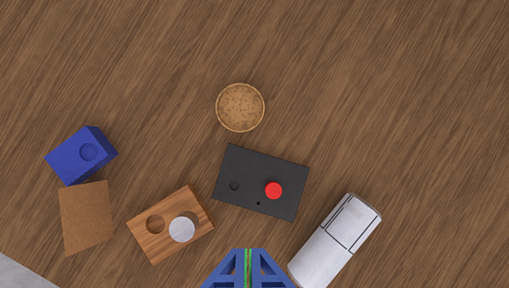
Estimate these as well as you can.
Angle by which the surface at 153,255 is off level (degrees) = 0
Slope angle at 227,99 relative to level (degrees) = 0
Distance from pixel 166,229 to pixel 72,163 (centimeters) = 14.4
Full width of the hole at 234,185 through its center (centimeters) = 1.3
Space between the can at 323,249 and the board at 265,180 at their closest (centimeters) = 2.9
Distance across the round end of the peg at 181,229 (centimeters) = 3.1
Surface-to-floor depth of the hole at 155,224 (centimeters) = 1.1
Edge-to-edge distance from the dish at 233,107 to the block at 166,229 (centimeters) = 8.9
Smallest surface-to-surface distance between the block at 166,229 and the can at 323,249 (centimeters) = 10.8
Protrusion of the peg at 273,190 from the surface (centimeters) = 1.4
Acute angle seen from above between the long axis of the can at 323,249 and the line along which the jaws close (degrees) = 50
